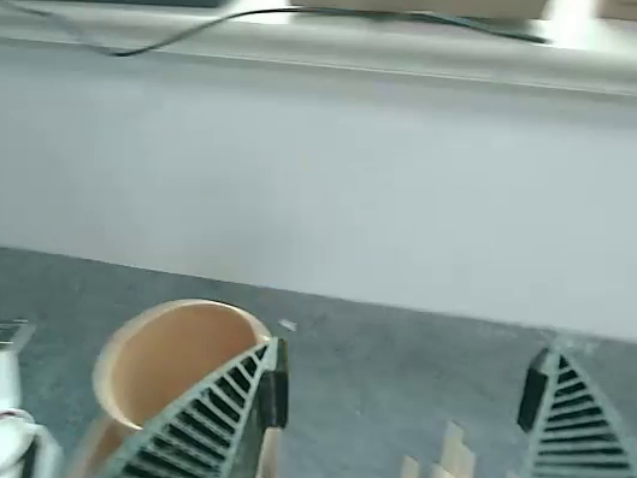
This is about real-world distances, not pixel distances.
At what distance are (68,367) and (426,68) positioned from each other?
378mm

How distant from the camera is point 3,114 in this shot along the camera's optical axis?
0.52 metres

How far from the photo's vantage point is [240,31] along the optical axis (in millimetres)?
401

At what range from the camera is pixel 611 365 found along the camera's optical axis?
1.503 feet

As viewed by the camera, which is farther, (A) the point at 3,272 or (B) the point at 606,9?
(A) the point at 3,272

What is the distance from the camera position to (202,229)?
54.1 centimetres

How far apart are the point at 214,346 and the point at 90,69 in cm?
30.5

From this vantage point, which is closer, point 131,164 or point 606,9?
point 606,9

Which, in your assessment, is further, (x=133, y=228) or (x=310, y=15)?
(x=133, y=228)

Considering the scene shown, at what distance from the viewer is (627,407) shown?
0.42m

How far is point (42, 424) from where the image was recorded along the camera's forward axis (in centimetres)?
42.0

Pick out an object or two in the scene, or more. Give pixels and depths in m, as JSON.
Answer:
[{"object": "white wall", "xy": [414, 184], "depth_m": 0.456}, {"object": "paper cups", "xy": [160, 366], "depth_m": 0.279}]

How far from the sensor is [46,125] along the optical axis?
513mm

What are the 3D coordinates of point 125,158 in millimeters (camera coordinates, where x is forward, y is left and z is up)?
(514, 180, 75)

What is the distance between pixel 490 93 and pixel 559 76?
4.7 cm

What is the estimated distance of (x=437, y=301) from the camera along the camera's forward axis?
1.709ft

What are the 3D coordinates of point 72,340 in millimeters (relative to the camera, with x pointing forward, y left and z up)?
(490, 219, -90)

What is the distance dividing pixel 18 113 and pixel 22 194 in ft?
0.32
